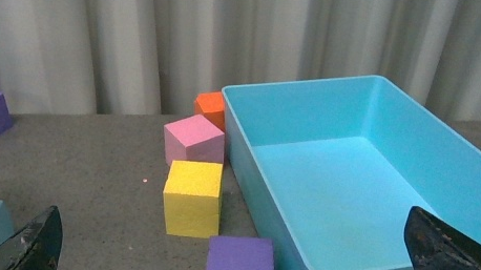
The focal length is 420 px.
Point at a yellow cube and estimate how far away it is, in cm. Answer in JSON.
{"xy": [193, 186], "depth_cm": 43.1}
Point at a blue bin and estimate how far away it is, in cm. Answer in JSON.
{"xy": [335, 156], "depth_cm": 58.6}
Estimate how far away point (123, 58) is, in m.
0.660
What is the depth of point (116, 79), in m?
0.690
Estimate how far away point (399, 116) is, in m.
0.545
